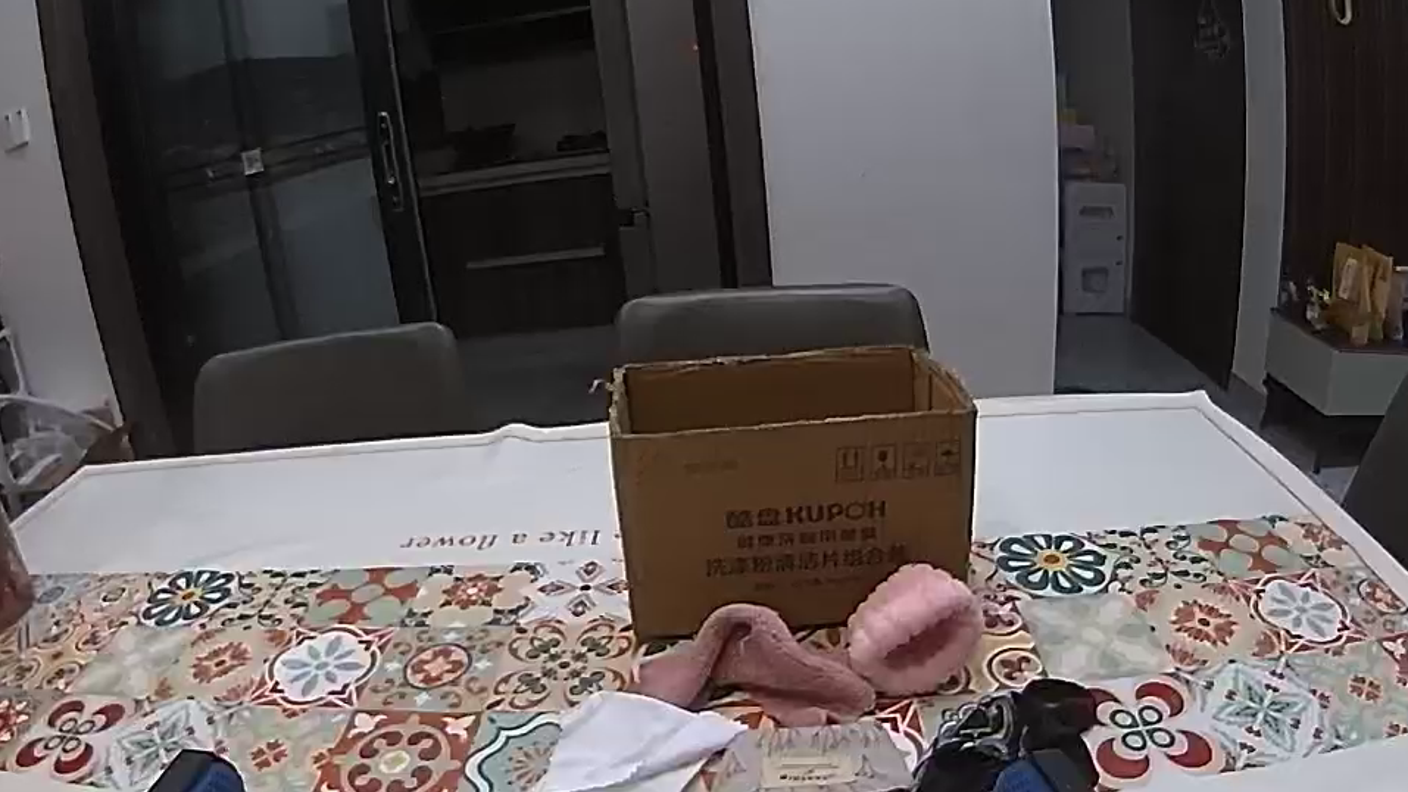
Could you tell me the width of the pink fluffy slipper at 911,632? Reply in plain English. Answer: Approximately 79 mm.
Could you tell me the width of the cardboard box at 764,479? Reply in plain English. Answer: Approximately 226 mm.
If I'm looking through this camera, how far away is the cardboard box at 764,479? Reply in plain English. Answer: Looks like 549 mm.
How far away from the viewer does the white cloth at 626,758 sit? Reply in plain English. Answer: Looks like 494 mm.
